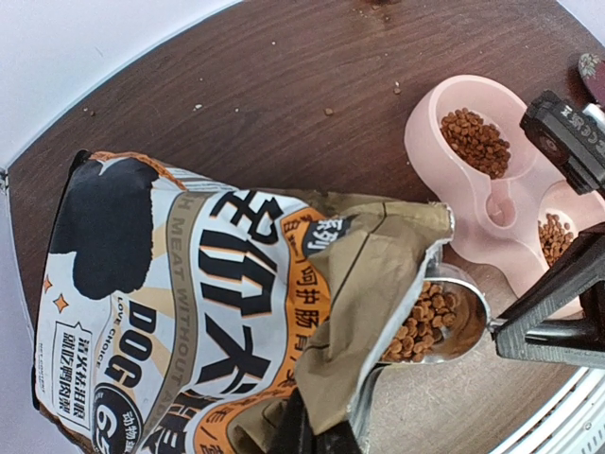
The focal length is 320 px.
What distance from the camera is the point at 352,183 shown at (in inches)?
12.92

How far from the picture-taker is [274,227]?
16.3 cm

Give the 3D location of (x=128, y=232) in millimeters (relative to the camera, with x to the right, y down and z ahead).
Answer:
(-116, -3, 180)

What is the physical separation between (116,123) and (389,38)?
0.40 m

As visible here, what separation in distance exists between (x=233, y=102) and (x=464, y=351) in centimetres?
35.9

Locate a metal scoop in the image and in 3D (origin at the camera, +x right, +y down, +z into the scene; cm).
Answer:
(440, 317), at (7.3, 4.5, 16.5)

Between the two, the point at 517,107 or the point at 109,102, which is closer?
the point at 517,107

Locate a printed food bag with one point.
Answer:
(190, 313)

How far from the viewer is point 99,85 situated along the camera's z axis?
1.310ft

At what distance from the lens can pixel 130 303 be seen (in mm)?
171

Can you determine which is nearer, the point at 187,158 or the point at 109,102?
the point at 187,158

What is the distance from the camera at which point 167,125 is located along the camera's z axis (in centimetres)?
36.4

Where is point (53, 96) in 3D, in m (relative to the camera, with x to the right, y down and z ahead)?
(-0.429, -0.233, 0.376)

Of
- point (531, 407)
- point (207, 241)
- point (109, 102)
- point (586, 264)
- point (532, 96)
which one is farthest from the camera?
point (109, 102)

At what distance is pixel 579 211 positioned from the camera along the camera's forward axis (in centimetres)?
28.1

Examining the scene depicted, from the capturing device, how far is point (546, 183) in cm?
26.2

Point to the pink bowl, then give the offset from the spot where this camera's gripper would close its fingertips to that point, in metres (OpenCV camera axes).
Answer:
[492, 199], offset (0.172, -0.089, 0.176)

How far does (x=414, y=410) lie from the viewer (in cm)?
26.9

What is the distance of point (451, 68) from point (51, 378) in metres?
0.55

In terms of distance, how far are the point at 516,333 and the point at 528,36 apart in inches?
20.85
